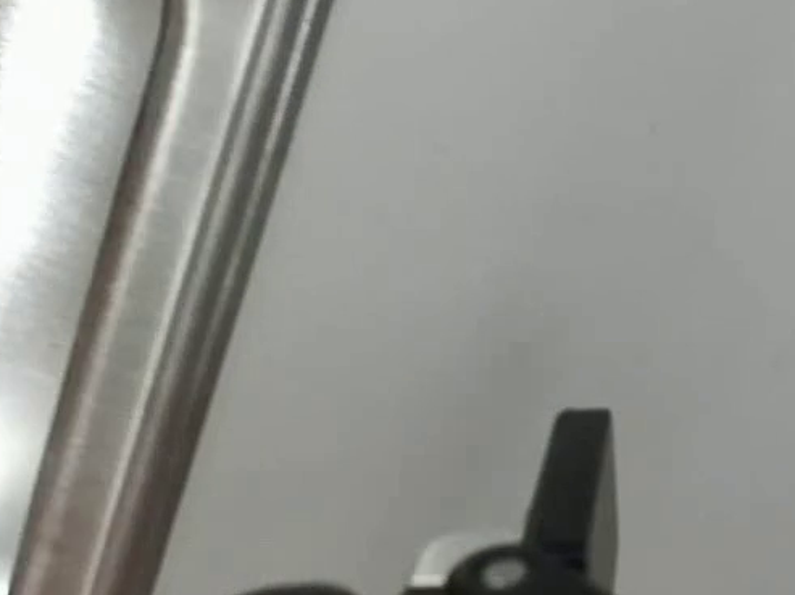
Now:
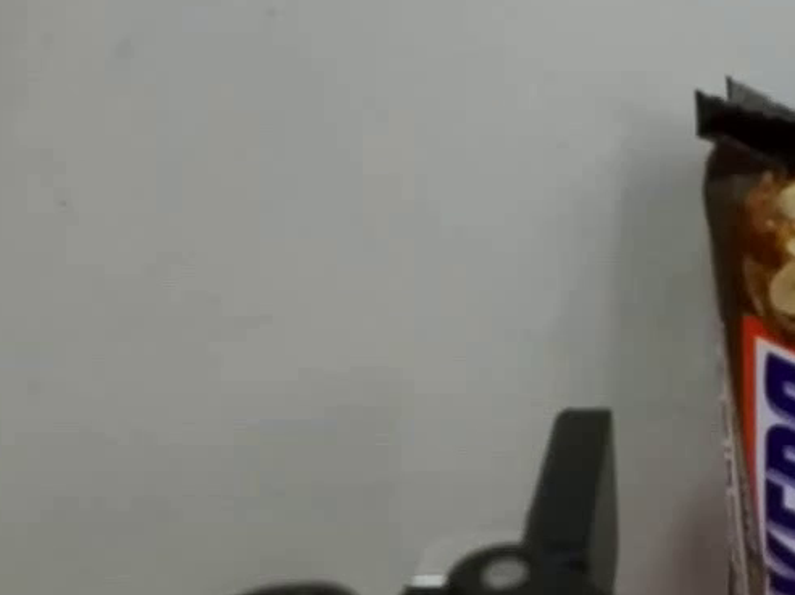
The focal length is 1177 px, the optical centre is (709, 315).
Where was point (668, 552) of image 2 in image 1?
out of view
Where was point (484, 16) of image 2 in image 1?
out of view
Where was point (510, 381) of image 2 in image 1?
out of view
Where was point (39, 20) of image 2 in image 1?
[723, 352]
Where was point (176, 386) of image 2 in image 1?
out of view
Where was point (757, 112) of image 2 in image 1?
out of view
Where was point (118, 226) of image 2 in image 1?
[773, 468]
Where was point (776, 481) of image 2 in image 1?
out of view
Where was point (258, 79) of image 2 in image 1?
out of view
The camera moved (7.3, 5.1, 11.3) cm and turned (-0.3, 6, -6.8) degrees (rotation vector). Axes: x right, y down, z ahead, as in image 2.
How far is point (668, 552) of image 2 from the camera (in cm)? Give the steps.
Same point in image 1: out of view, so can't triangulate
Estimated depth ≈ 20.1 cm
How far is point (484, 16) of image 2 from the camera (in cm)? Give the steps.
Same point in image 1: out of view, so can't triangulate
Estimated depth ≈ 18.0 cm
